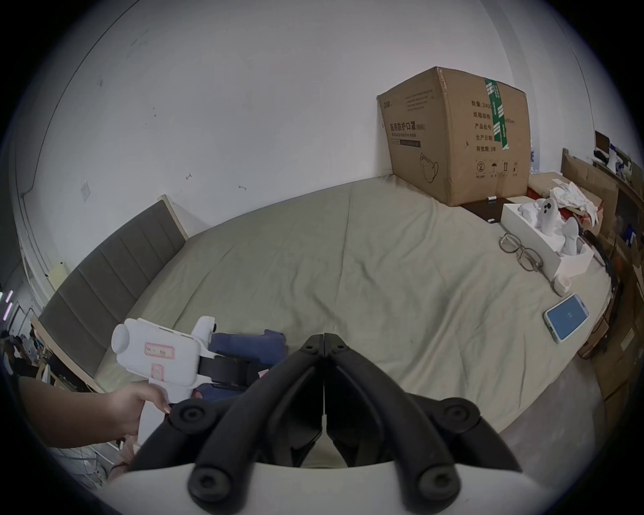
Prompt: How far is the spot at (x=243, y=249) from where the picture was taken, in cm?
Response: About 69.6 cm.

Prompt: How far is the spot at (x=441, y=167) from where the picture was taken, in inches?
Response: About 21.6 in.

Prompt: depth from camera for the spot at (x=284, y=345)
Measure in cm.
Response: About 30.5 cm.

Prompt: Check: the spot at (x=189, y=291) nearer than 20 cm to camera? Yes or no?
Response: No.

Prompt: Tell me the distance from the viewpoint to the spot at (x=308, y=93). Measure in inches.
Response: About 31.0 in.

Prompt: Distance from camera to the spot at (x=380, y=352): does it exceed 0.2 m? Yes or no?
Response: Yes.

